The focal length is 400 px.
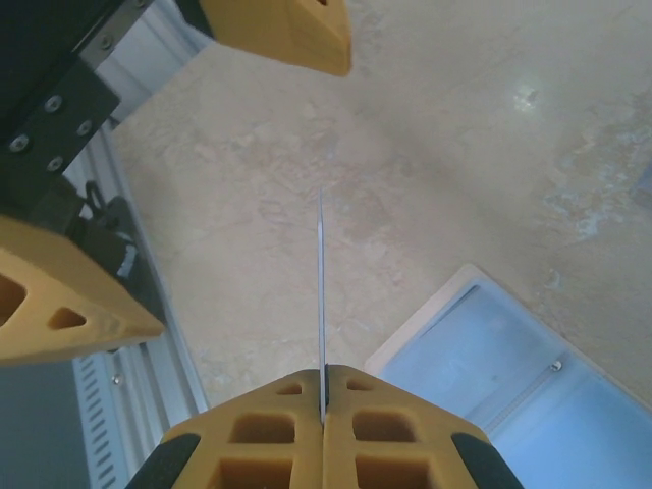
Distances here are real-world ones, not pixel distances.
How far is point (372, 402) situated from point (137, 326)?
0.052 meters

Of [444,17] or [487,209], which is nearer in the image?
[487,209]

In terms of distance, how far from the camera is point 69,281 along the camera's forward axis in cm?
8.6

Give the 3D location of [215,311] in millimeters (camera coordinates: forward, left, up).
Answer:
(367, 99, -63)

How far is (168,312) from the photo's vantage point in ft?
1.286

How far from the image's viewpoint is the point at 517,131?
0.314 meters

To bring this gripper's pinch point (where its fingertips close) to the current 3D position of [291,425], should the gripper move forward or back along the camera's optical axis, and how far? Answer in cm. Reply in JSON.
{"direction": "back", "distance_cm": 2.3}

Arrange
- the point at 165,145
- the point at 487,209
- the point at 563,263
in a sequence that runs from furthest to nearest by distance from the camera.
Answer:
the point at 165,145 > the point at 487,209 > the point at 563,263

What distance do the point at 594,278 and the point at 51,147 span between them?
0.948 ft

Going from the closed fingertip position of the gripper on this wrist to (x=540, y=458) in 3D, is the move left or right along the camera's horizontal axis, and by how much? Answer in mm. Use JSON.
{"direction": "right", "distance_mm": 119}

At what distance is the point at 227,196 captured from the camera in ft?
1.398

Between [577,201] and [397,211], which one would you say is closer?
[577,201]

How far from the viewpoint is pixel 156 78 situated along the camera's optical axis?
640 mm

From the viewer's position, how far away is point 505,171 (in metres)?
0.304

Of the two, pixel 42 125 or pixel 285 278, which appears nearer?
pixel 42 125

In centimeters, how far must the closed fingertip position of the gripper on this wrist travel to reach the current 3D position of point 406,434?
2.7

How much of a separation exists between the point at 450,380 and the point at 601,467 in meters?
0.084

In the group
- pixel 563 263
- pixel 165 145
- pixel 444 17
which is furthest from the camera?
pixel 165 145

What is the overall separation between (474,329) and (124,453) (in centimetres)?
30.8

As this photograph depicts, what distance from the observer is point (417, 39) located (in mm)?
405

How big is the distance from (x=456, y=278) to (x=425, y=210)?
0.209 ft

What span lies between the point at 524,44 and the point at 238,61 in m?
0.347

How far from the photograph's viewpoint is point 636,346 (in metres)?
0.226

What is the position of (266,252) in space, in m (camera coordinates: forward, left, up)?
(0.371, 0.053, -0.009)

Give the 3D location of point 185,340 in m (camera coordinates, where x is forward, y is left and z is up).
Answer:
(0.367, 0.126, -0.091)

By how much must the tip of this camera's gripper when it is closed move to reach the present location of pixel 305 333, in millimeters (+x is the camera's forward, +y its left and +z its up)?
(225, 15, -39)

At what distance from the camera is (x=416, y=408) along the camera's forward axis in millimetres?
71
